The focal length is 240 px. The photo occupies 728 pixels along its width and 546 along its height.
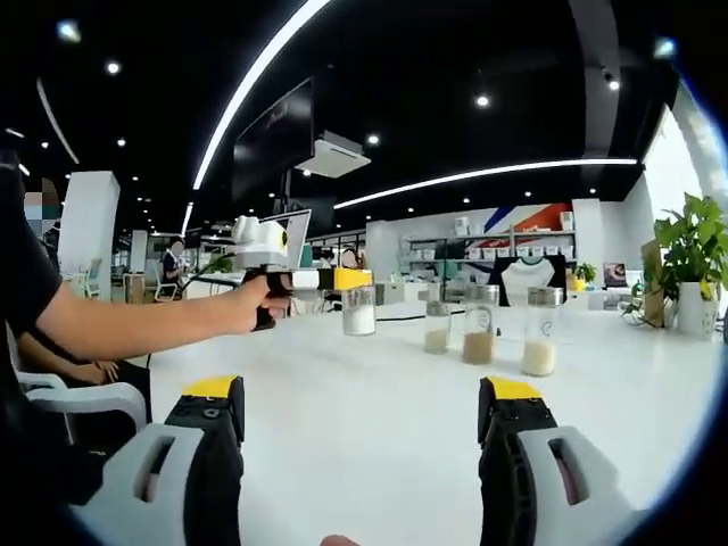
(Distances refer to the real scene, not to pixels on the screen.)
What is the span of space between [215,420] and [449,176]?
4247mm

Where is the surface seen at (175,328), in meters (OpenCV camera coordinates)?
(-0.226, 0.067, 0.222)

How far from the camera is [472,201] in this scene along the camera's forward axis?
5.147 m

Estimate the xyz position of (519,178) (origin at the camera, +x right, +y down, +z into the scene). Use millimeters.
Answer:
(3152, -1902, 3786)

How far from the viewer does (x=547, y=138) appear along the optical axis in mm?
2318

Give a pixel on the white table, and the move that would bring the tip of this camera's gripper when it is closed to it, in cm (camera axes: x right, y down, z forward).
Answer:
(364, 422), offset (-0.9, 8.0, 5.9)

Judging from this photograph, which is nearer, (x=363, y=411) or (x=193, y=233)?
(x=363, y=411)

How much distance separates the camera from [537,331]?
9.59 inches

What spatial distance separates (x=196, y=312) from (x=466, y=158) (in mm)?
4330

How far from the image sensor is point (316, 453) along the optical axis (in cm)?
13.8

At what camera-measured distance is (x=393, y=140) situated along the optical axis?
130.19 inches

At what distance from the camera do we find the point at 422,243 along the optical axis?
564.8cm

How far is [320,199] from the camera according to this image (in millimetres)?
2094

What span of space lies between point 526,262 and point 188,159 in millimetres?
4901

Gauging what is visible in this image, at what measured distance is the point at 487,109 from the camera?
221.1cm

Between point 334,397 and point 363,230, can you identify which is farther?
point 363,230

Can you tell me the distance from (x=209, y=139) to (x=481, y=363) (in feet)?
11.171

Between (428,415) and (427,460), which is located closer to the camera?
(427,460)
